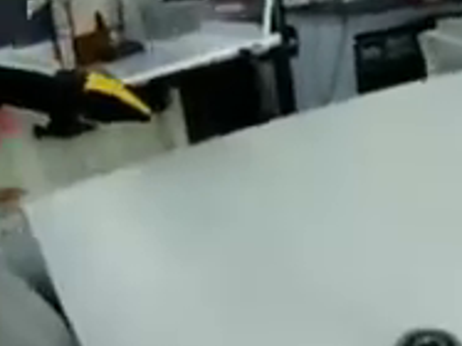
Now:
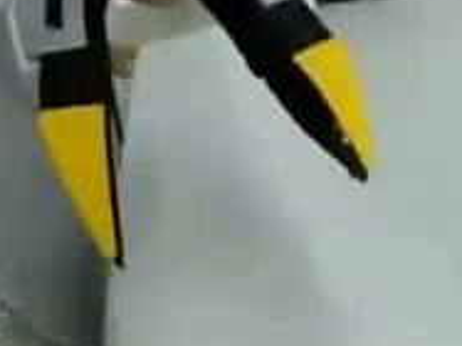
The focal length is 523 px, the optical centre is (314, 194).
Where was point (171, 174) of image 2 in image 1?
[118, 325]
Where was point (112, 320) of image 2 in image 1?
out of view
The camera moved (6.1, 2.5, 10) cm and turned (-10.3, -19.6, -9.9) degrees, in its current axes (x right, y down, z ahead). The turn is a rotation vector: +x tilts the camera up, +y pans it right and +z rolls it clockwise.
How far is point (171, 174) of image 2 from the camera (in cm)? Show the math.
Match in image 1: (118, 325)
Lens distortion: too large to triangulate
Depth by eye ≈ 29.8 cm
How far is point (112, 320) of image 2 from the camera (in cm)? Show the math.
Match in image 1: out of view, so can't triangulate
Depth by eye ≈ 20.2 cm
